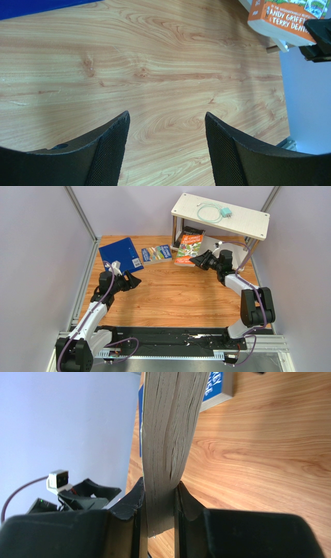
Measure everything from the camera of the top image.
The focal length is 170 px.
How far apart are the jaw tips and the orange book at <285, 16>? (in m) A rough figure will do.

0.30

